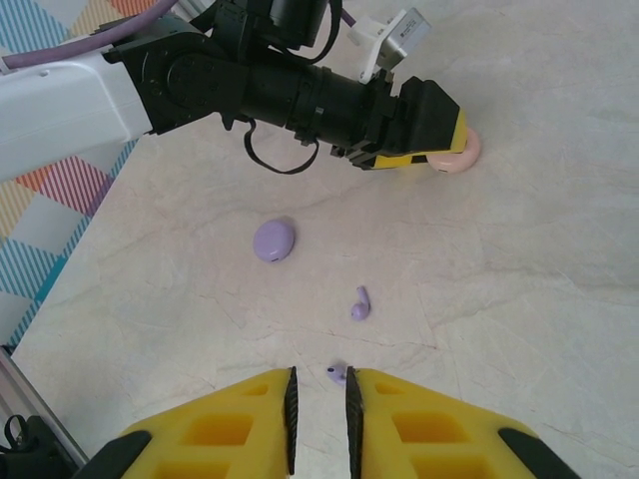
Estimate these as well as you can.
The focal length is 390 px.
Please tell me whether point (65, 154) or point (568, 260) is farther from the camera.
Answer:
Point (568, 260)
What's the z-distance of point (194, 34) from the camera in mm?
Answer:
242 millimetres
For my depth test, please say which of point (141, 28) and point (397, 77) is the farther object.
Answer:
Point (397, 77)
